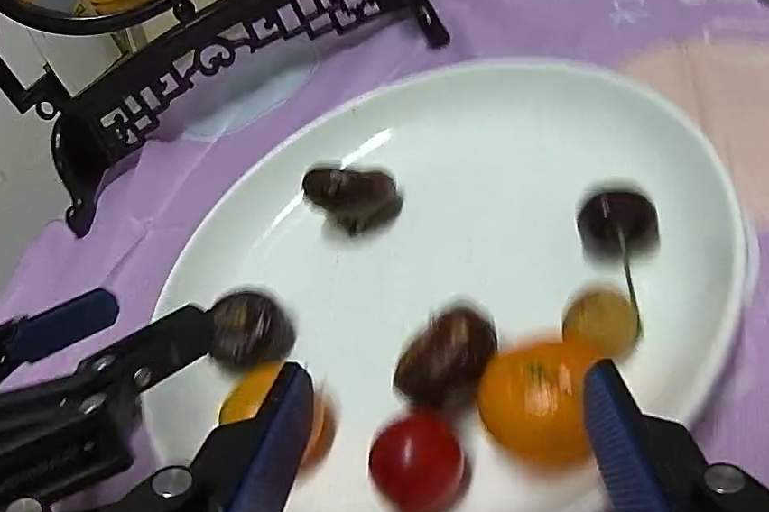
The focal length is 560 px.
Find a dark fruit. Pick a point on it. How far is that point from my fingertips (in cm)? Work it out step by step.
Where the fingertips would meet: pixel (457, 384), depth ≈ 12.9 cm
Dark fruit: pixel (441, 365), depth ≈ 16.9 cm
Forward = object depth - fingertip depth = 16.9 - 12.9 = 4.0 cm
Right of the fingertips ≈ -0.4 cm
Down from the fingertips ≈ 0.5 cm
Straight-line distance = √(forward² + right² + down²) = √(4.0² + (-0.4)² + 0.5²) = 4.1 cm
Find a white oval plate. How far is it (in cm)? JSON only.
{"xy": [496, 153], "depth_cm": 27.8}
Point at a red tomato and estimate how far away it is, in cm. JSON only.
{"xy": [416, 459], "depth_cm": 15.2}
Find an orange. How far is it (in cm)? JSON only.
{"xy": [532, 389], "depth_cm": 14.5}
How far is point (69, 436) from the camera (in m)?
0.106
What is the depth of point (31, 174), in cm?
107.8
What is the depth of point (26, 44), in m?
1.026
